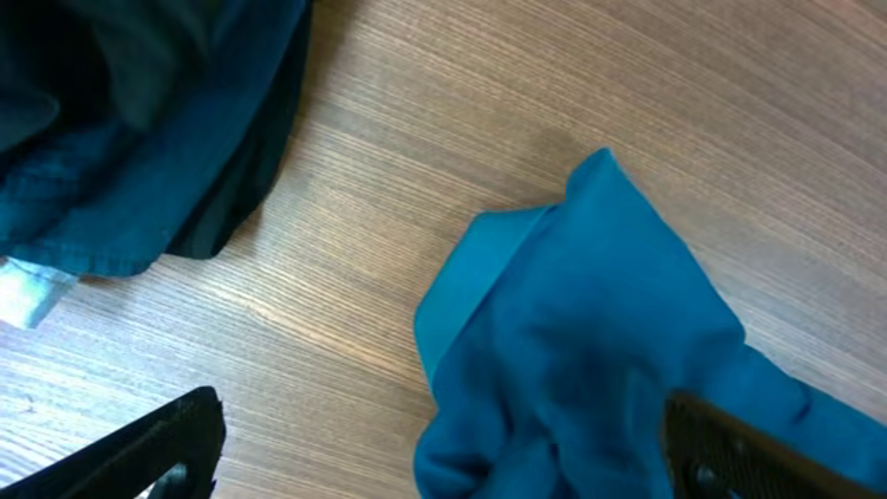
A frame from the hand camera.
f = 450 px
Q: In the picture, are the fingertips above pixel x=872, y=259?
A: No.
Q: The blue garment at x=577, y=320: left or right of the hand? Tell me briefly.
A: Hmm, right.
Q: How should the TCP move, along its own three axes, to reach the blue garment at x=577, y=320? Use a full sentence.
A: It's 0.089 m to the right, 0.103 m down and 0.180 m forward in the gripper's frame.
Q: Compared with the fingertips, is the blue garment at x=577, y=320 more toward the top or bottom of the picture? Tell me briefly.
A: The blue garment at x=577, y=320 is closer to the top edge than the fingertips.
